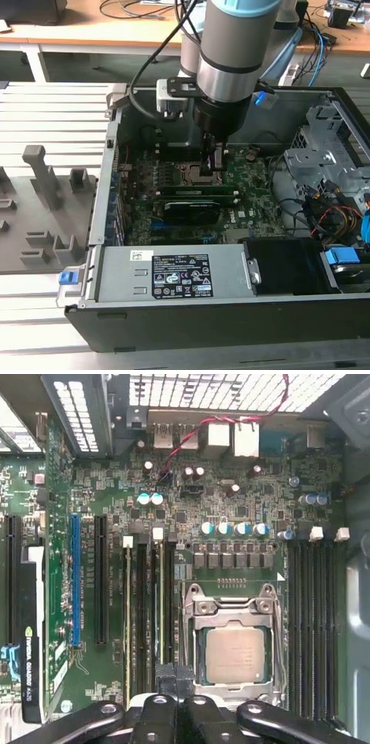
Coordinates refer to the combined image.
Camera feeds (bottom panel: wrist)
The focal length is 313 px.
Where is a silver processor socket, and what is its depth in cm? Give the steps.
Position in the image: (235, 653)
Edges: (181, 649), (280, 640)
Size in pixels = √((280 - 181)² + (649 - 640)²) = 99 px
Actual size ≈ 7.5 cm
Distance from the camera = focal length × actual size / size in pixels = 313 × 7.5 / 99 = 23.7 cm
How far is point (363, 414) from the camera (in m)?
0.171
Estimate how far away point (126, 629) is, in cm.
22.2
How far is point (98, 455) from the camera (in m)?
0.220
